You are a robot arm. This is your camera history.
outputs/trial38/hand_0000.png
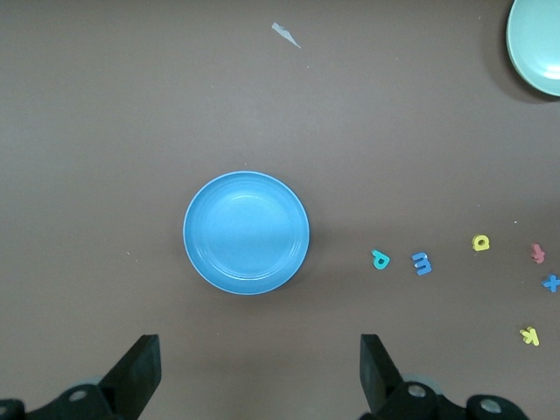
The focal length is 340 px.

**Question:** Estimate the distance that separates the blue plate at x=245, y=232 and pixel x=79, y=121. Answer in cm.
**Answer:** Straight line: 31.7 cm.

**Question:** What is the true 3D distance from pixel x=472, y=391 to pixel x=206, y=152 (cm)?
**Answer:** It's about 61.3 cm.

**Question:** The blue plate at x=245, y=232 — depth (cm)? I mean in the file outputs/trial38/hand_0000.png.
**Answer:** It's roughly 55.1 cm from the lens.

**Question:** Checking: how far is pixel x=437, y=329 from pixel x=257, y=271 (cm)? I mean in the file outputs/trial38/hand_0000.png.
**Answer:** Roughly 32.4 cm in a straight line.

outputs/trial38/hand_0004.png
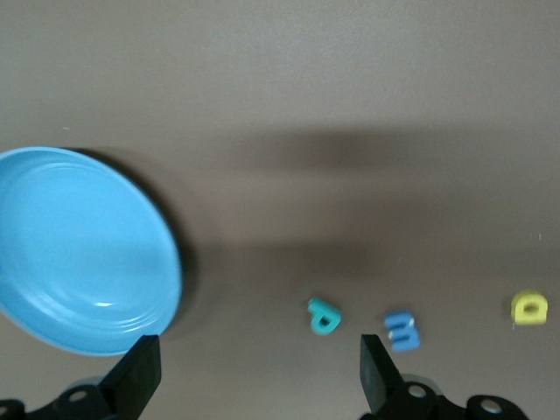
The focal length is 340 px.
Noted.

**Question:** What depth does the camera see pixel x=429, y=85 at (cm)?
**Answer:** Approximately 23.2 cm.

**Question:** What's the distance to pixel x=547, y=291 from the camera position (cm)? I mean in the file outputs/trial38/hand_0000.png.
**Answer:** 56.7 cm, roughly.

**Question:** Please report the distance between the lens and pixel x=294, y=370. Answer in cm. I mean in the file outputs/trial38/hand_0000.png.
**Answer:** The camera is 58.7 cm from pixel x=294, y=370.

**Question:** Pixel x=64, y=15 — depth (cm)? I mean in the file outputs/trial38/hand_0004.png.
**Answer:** About 24.6 cm.

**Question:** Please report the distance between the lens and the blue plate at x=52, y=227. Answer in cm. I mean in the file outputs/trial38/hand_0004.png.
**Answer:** Approximately 30.4 cm.

